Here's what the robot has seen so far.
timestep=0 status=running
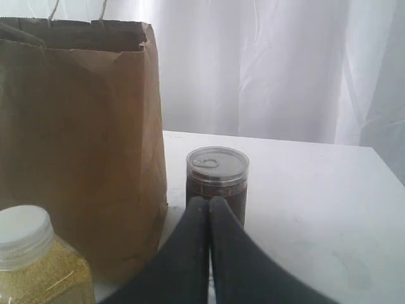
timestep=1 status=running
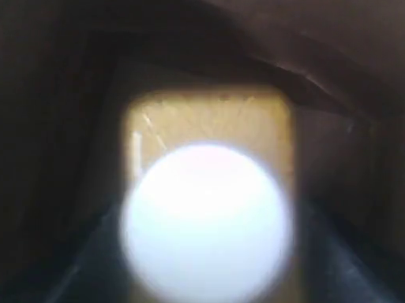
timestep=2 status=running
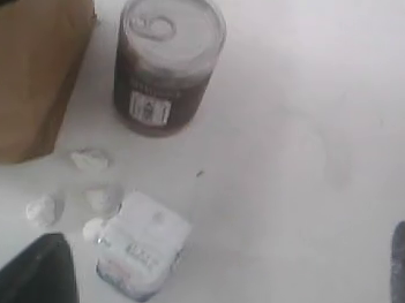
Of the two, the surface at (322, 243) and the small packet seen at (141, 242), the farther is the surface at (322, 243).
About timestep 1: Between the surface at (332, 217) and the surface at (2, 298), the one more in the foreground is the surface at (2, 298).
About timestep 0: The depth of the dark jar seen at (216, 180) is 34.3 cm.
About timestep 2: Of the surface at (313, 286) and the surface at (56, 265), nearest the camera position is the surface at (56, 265).
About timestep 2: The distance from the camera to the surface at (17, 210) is 44.7 cm.
